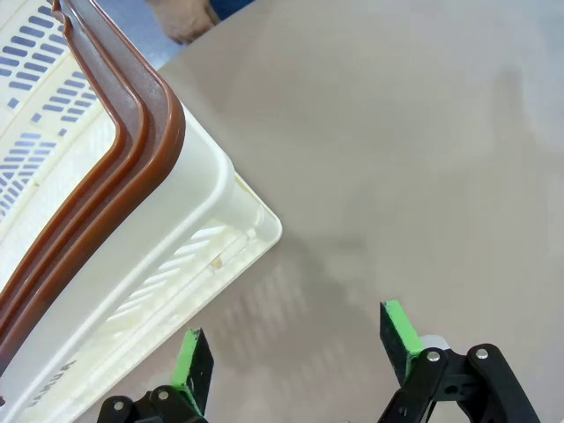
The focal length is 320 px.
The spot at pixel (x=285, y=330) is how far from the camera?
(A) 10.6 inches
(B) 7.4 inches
A
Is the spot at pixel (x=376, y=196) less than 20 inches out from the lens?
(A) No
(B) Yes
B
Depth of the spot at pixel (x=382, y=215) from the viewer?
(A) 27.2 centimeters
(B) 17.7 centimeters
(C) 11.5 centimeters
A
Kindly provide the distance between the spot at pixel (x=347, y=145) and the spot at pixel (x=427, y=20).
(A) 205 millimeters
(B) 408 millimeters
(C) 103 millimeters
A
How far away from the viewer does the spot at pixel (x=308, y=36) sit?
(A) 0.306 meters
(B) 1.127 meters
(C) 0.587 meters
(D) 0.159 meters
A
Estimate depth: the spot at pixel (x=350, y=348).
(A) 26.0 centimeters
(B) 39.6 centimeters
A
